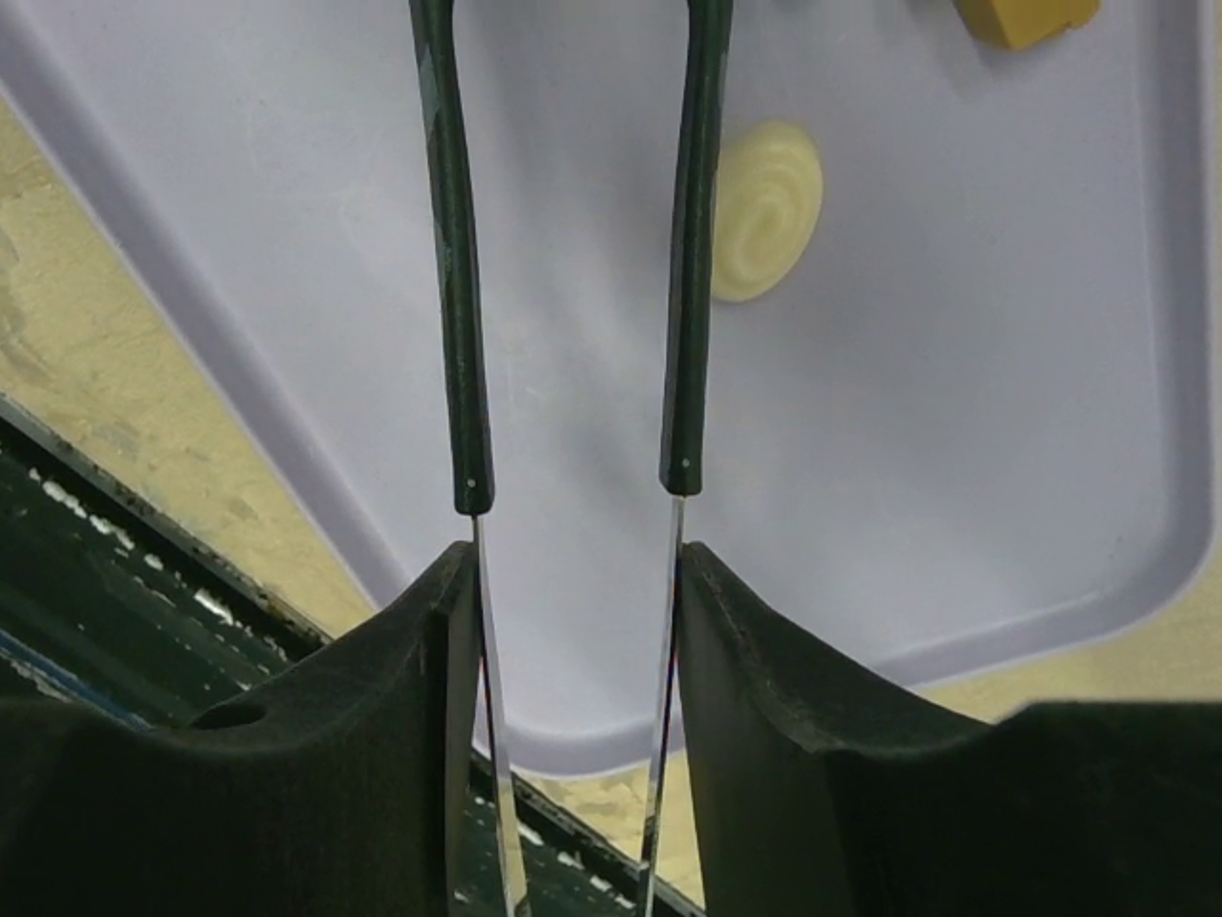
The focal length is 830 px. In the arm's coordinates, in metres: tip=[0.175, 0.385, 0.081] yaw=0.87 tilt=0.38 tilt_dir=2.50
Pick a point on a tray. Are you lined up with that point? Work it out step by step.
Tray: at (957, 501)
Going straight down, the gripper lands at: (587, 398)
Offset right in the image ≈ 0.100 m
Offset up in the image ≈ -0.031 m
Image right, in the arm's axes = (cos(yaw), sin(yaw)) = (cos(0.87), sin(0.87)) = (0.645, 0.764)
Image up, in the arm's axes = (-sin(yaw), cos(yaw)) = (-0.764, 0.645)
Move = offset right × image right + offset up × image up = 0.100 × (0.645, 0.764) + (-0.031) × (-0.764, 0.645) = (0.088, 0.056) m
Target = tip + move = (0.175, 0.385) + (0.088, 0.056) = (0.263, 0.441) m
Length of the move = √(0.088² + 0.056²) = 0.104 m
Lined up (within 0.02 m)? 0.104 ≥ 0.02, so no
